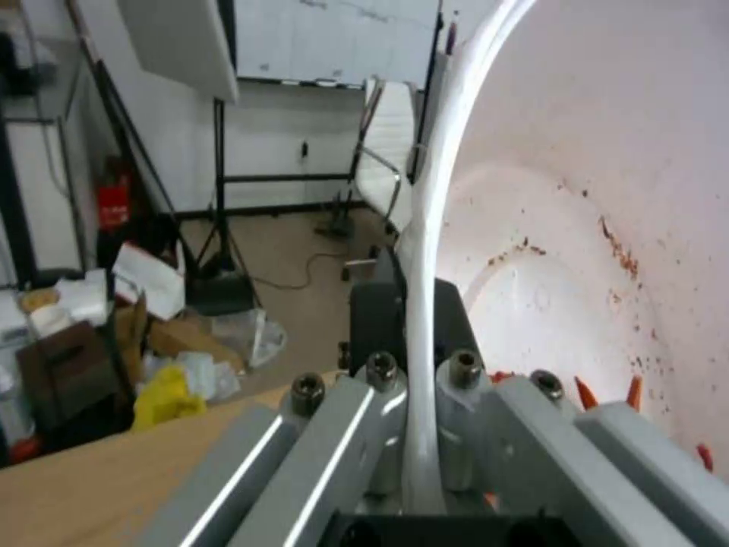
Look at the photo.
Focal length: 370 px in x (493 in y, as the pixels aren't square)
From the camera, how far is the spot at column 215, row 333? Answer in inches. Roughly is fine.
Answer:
73 in
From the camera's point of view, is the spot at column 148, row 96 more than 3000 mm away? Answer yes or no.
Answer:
no
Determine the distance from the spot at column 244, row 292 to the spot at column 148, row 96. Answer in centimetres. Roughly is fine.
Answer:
118 cm
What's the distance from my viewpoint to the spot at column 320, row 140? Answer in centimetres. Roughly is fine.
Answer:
301 cm
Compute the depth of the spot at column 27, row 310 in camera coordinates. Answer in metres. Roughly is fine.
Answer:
0.87 m
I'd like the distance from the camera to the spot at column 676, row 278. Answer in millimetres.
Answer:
202 mm
